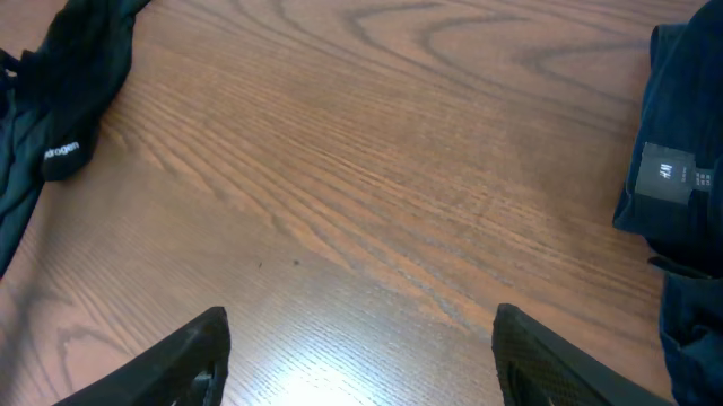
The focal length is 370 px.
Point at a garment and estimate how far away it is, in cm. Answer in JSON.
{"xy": [669, 210], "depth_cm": 23.0}
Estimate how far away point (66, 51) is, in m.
0.501
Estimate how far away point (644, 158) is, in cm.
24.5
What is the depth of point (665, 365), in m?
0.241
